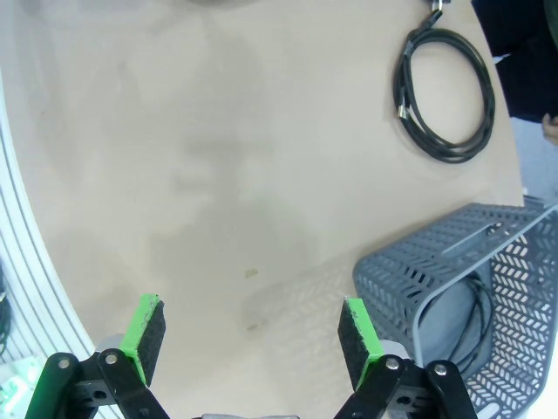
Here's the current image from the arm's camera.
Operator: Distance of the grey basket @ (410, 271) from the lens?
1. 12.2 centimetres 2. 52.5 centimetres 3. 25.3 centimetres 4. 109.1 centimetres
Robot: 3.
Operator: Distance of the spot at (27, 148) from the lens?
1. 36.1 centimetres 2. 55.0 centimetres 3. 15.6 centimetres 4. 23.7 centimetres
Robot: 4.
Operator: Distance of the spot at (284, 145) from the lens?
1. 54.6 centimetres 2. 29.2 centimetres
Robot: 2.
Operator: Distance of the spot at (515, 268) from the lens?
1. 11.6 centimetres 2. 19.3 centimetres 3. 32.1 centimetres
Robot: 3.
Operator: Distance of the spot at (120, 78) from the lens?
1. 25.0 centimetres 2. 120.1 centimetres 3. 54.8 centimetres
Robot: 1.
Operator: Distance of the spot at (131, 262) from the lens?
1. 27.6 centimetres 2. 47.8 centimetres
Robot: 1.
